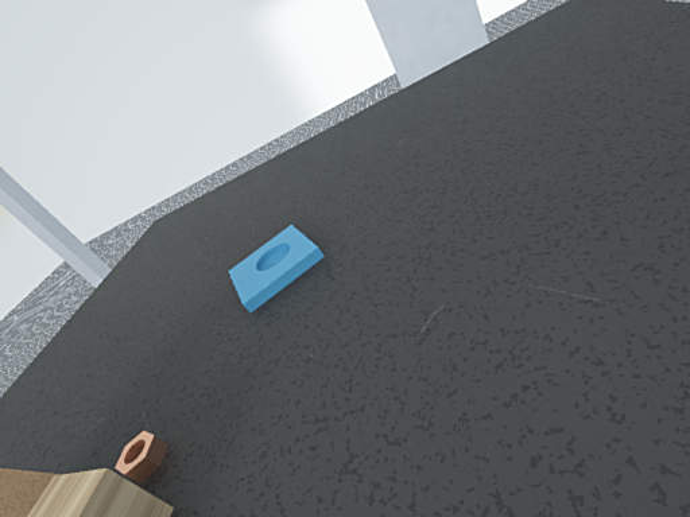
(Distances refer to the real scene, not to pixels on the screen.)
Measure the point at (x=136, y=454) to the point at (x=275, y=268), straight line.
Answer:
21.8 centimeters
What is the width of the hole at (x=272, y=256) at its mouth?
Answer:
5.0 centimeters
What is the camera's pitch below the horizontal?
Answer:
30°
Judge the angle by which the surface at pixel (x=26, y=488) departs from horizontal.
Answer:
70°
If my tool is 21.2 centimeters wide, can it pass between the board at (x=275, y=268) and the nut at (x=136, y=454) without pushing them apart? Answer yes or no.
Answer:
no
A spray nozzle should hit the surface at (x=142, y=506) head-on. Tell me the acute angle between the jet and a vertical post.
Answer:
90°
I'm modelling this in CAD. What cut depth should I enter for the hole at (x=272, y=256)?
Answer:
0.9 centimeters
